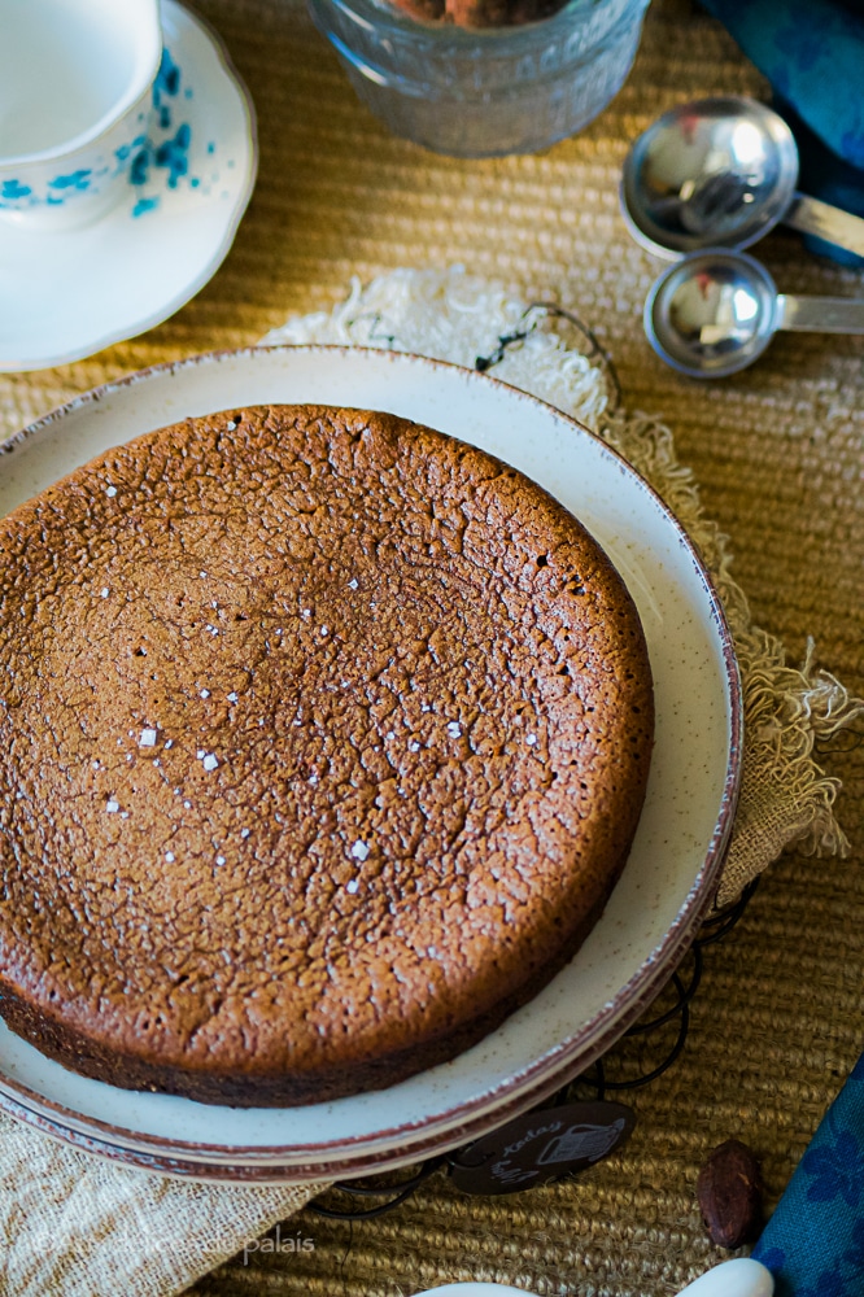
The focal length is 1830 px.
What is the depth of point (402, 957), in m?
0.414
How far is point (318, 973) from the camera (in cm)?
41.4
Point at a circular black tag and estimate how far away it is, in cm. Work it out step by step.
Location: (541, 1147)
Endpoints: (453, 1178), (635, 1116)
Apparent size = sqrt((635 - 453)**2 + (1178 - 1116)**2) = 192 px
Physical size ~ 4.7 cm
Distance from the camera = focal length * physical size / apparent size = 1830 * 4.7 / 192 = 44.8 cm
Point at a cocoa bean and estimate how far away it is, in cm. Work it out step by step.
Location: (731, 1195)
Endpoints: (731, 1139), (731, 1249)
Apparent size = 1249 - 1139 = 110 px
Physical size ~ 2.8 cm
Distance from the camera = focal length * physical size / apparent size = 1830 * 2.8 / 110 = 46.6 cm
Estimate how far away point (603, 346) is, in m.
0.557
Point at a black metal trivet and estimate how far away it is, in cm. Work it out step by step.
Location: (553, 1105)
Endpoints: (331, 1218), (755, 887)
Apparent size = sqrt((755 - 331)**2 + (1218 - 887)**2) = 538 px
Physical size ~ 13.5 cm
Distance from the camera = focal length * physical size / apparent size = 1830 * 13.5 / 538 = 45.9 cm
